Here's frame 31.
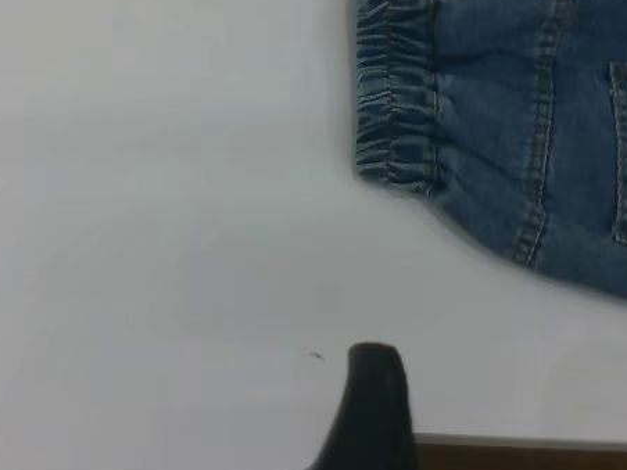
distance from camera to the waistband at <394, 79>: 17.2 inches
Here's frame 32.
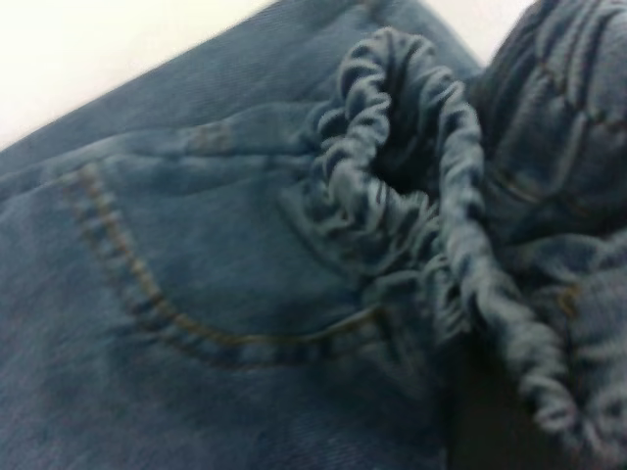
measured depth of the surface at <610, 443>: 4.3 inches
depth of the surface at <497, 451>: 3.4 inches
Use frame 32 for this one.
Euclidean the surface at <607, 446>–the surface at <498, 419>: 1.2 inches
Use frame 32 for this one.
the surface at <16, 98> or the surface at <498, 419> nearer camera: the surface at <498, 419>
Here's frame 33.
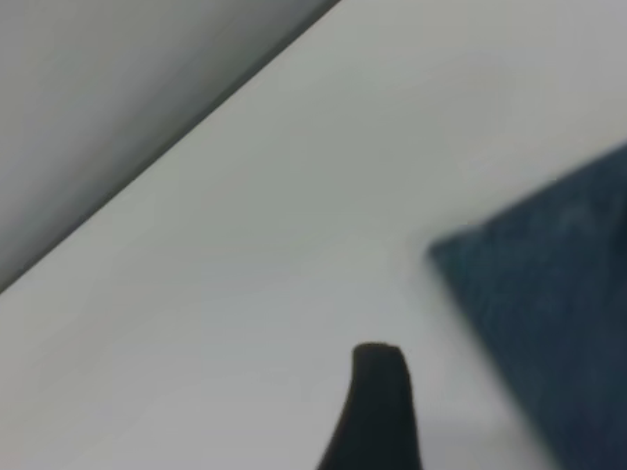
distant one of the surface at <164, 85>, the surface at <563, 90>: the surface at <164, 85>
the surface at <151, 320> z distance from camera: 21.6 inches
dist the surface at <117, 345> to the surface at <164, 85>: 7.5 inches
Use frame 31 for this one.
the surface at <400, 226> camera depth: 17.0 inches
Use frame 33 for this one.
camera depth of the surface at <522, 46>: 20.2 inches
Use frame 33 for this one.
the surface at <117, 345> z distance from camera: 21.8 inches
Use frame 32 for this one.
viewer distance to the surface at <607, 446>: 4.3 inches
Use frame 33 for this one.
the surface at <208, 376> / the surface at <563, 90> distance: 10.7 inches
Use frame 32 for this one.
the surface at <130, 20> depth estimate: 13.6 inches
